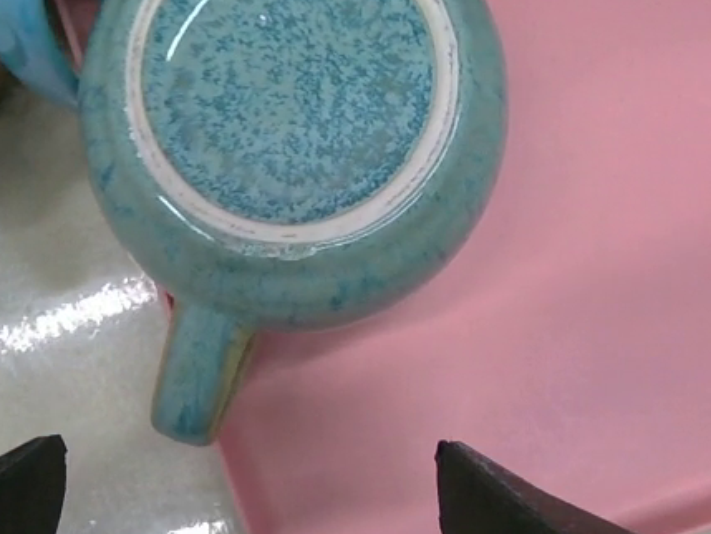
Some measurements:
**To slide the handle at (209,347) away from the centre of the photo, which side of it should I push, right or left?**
Right.

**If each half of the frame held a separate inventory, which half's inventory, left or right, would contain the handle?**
Left.

